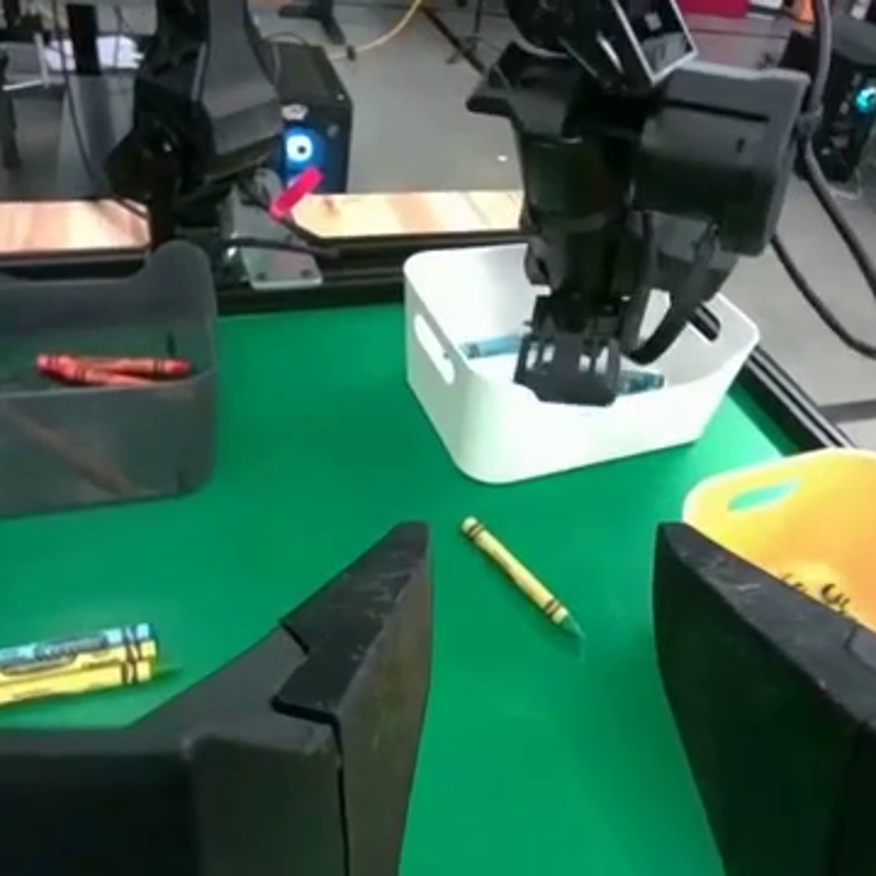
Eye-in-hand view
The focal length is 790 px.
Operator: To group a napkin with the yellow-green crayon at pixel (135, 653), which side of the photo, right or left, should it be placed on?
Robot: Left.
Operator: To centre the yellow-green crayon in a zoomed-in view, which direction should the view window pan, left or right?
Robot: Left.
